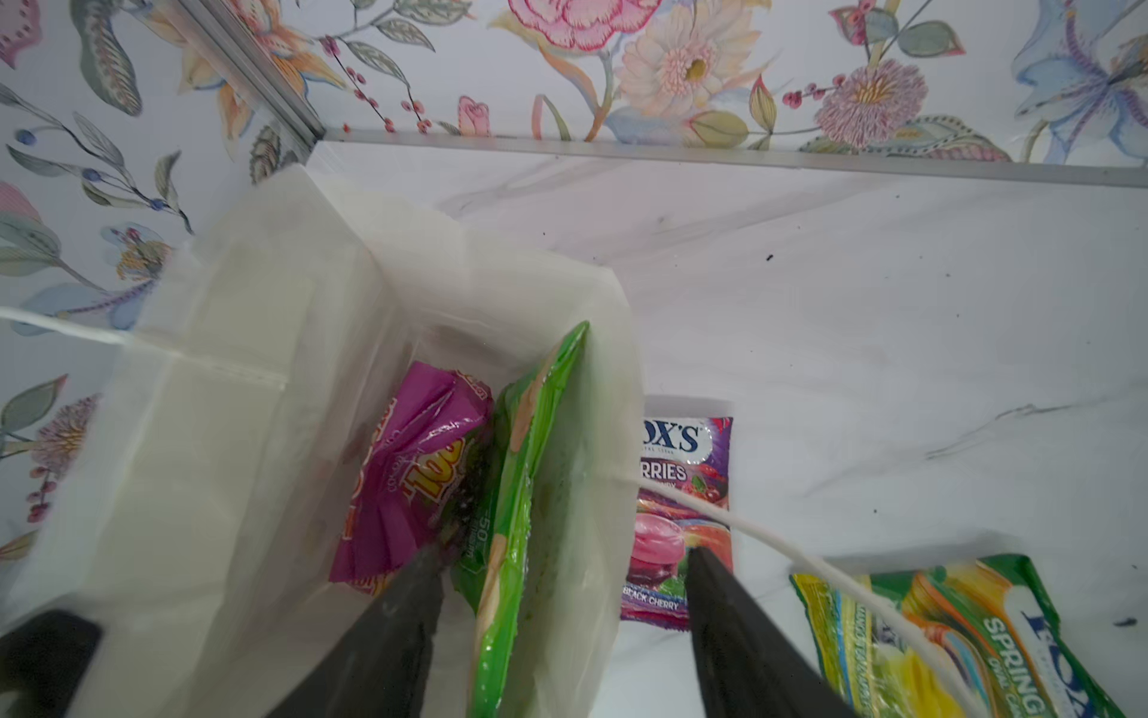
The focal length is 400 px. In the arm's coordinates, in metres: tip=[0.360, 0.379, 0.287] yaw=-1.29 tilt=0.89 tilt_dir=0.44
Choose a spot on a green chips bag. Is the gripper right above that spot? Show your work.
Green chips bag: at (492, 564)
Where the gripper would land: (616, 538)
Error right in the picture ≈ -0.043 m
Error up in the picture ≈ -0.006 m
Picture right, in the arm's axes = (cos(yaw), sin(yaw)) = (cos(-1.29), sin(-1.29)) = (0.277, -0.961)
Picture up, in the arm's axes = (-sin(yaw), cos(yaw)) = (0.961, 0.277)
Move = error right * picture right + error up * picture up = -0.043 * (0.277, -0.961) + (-0.006) * (0.961, 0.277) = (-0.018, 0.040) m
Goal = tip + move = (0.360, 0.379) + (-0.018, 0.040) = (0.342, 0.419) m
Length of the move = sqrt((-0.018)^2 + 0.040^2) = 0.044 m
Lined up (within 0.02 m)? 0.044 >= 0.02, so no
